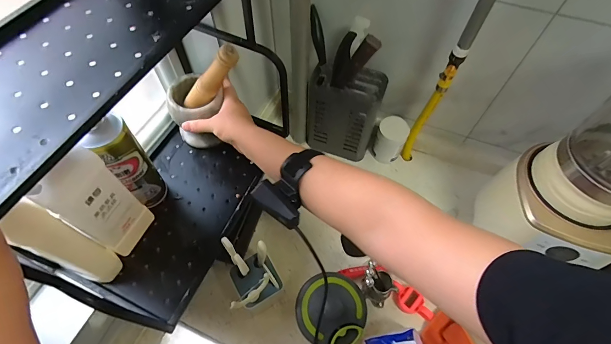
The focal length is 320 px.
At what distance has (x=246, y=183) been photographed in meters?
0.589

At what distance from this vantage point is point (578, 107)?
0.600 metres

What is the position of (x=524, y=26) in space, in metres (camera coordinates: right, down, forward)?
(0.359, -0.238, 0.524)

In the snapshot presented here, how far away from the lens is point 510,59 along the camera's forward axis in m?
0.599

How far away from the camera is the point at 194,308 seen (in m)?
0.610

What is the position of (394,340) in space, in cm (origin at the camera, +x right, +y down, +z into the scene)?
(14.7, 27.8, 52.6)

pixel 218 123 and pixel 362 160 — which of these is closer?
pixel 218 123

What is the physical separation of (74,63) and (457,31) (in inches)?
20.35

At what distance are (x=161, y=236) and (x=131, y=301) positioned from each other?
106 millimetres

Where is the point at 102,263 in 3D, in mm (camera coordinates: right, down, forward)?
(-293, 132, 462)

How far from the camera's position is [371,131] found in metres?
0.731

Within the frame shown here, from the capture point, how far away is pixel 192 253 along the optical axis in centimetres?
52.3

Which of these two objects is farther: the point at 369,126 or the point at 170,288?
the point at 369,126

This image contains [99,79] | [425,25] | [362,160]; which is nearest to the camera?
[99,79]

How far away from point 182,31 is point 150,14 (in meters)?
0.048

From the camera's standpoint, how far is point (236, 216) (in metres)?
0.550

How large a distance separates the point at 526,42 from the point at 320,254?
0.535 m

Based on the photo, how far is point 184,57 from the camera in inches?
23.37

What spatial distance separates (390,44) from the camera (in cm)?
62.8

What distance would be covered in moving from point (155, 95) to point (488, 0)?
580mm

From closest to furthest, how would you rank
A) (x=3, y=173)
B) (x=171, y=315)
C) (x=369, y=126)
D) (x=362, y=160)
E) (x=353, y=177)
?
(x=3, y=173)
(x=353, y=177)
(x=171, y=315)
(x=369, y=126)
(x=362, y=160)

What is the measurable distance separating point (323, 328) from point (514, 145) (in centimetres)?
55.0
